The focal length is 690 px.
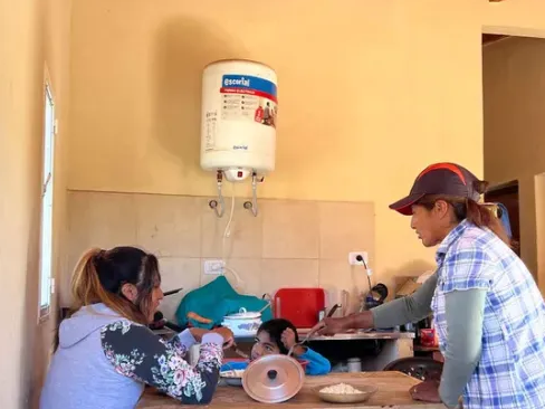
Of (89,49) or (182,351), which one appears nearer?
(182,351)

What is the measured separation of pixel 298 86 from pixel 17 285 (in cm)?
253

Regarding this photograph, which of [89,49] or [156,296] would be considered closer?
[156,296]

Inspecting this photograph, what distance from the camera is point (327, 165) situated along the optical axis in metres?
4.05

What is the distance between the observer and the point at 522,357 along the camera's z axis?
159 cm

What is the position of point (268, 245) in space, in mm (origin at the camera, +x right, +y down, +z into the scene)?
(-21, 232, 3895)

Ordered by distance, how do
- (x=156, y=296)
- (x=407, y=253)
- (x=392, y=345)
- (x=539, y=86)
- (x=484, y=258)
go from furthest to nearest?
(x=539, y=86), (x=407, y=253), (x=392, y=345), (x=156, y=296), (x=484, y=258)

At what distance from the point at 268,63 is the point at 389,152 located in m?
0.89

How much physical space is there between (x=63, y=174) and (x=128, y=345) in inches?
73.2

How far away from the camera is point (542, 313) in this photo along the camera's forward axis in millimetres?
1645

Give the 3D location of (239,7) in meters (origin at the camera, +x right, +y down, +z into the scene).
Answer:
(-0.19, -1.13, 4.02)

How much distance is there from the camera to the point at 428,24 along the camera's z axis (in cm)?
425

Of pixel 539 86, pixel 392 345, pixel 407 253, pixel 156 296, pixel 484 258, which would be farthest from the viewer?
pixel 539 86

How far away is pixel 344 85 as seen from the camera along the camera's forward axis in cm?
412

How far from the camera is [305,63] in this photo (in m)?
4.08

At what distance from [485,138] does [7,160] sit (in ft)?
14.7

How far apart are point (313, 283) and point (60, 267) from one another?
137 cm

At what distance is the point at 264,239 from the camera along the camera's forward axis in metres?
3.89

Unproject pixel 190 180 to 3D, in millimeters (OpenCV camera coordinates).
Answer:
(-453, -132, 3863)

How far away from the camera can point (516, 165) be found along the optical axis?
5015 millimetres

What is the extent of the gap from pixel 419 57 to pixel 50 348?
8.85ft

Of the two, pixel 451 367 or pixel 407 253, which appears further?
pixel 407 253

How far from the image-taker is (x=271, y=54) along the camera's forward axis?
159 inches
